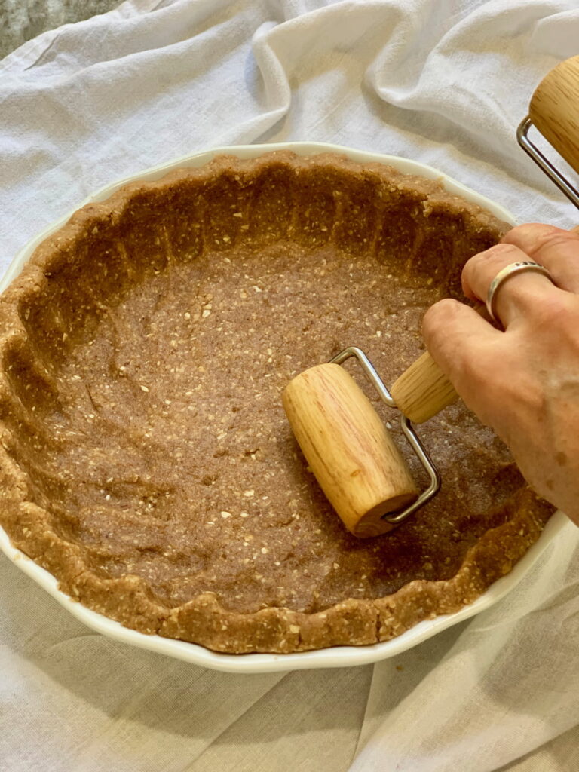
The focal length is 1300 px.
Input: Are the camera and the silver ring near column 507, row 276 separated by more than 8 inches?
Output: Yes
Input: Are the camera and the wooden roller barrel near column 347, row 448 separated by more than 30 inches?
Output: No
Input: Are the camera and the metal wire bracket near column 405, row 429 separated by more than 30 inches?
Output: No
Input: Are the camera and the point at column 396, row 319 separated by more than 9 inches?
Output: Yes
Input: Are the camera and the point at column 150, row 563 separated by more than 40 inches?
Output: No
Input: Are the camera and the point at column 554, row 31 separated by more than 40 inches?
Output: No
